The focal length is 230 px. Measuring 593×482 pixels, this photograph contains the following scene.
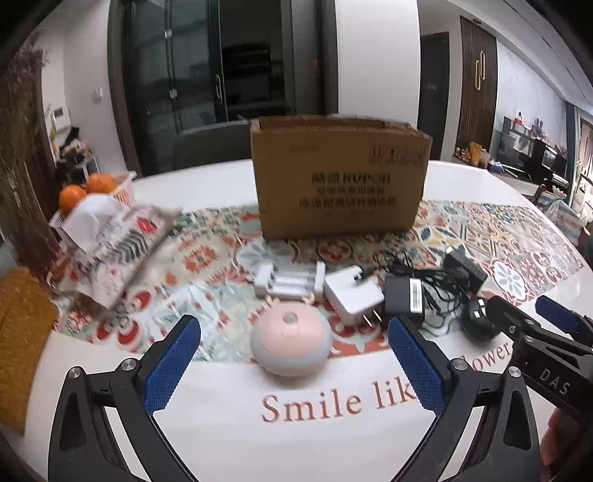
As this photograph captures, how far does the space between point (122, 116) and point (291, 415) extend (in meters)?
1.882

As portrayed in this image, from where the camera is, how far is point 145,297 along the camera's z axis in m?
0.242

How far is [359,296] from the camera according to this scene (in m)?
0.209

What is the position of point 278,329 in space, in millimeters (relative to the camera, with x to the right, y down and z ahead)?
(-13, 62, 175)

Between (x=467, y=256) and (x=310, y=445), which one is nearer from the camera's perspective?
(x=310, y=445)

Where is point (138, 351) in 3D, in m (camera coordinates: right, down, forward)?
(-0.166, 0.105, 0.184)

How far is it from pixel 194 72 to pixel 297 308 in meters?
1.630

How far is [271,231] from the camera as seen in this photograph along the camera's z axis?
299mm

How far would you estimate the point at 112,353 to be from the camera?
0.177 meters

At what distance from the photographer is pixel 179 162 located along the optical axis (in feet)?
2.176

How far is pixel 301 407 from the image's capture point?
0.497ft

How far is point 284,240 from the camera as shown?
12.50 inches

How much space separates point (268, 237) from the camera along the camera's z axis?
0.311 metres

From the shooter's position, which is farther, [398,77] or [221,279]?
[398,77]

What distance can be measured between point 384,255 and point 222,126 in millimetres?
655

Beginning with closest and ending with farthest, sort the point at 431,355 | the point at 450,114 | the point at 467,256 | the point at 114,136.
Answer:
1. the point at 431,355
2. the point at 467,256
3. the point at 114,136
4. the point at 450,114

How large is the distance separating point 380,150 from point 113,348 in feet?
1.273

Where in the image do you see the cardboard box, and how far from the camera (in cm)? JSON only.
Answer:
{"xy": [341, 178], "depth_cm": 26.0}
